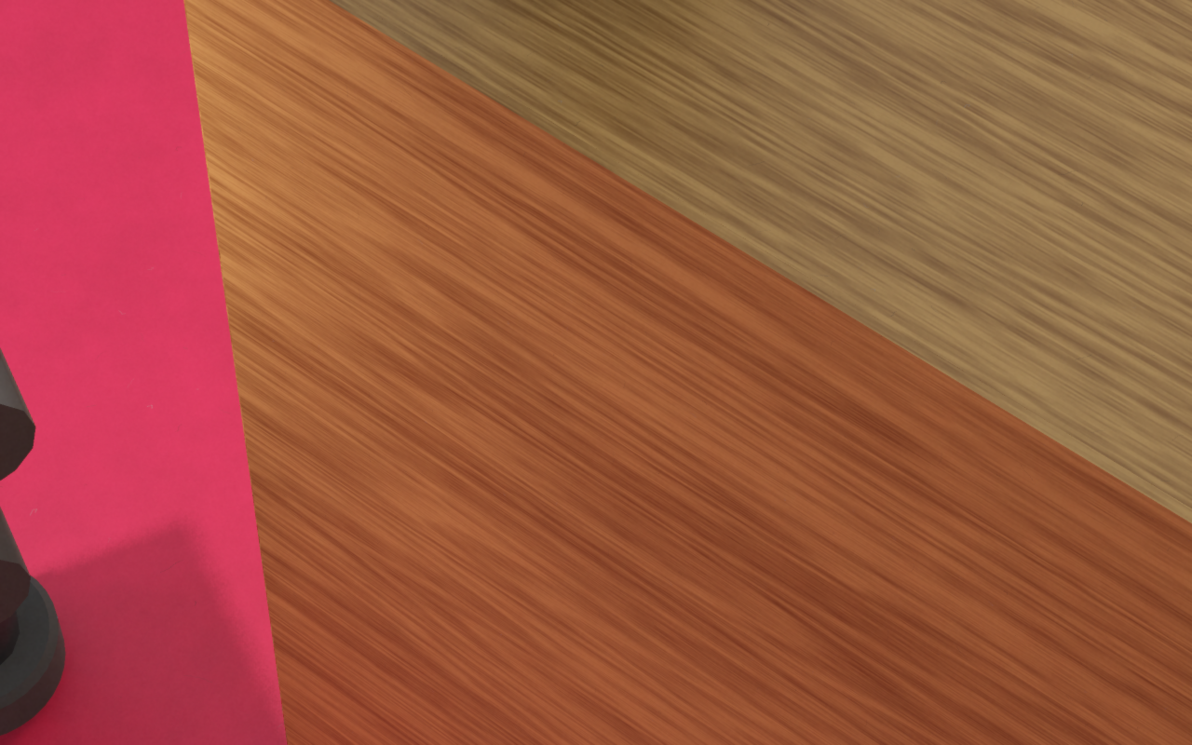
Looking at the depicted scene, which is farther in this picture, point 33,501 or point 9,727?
point 33,501

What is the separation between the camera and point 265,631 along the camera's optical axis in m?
1.326

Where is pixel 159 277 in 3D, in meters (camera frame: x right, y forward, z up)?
(-0.250, 1.448, 0.055)

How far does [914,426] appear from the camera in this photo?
71.6 centimetres

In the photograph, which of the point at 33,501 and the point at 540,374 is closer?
the point at 540,374

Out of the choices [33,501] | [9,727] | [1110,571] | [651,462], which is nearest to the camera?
[1110,571]

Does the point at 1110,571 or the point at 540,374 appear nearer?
the point at 1110,571

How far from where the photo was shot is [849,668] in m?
0.841

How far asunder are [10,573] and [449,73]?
531 millimetres

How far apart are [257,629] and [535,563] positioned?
1.388ft

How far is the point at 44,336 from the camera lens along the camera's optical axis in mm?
1422

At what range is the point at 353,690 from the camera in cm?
115.6

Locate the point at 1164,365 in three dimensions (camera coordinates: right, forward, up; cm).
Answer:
(15.6, 69.3, 0.2)

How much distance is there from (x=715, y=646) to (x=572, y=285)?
0.174 m

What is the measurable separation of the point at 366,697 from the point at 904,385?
0.507 m

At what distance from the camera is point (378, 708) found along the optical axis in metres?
1.152

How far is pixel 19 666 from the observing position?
1.270 metres

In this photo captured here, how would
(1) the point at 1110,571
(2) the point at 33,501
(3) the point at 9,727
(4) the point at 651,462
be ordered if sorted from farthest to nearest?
(2) the point at 33,501
(3) the point at 9,727
(4) the point at 651,462
(1) the point at 1110,571

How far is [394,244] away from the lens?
0.834 meters

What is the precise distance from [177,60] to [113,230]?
133mm

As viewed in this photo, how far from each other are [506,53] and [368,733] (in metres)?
0.518

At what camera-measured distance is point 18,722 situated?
1.281m

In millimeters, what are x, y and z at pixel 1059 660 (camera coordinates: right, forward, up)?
(139, 755, -86)
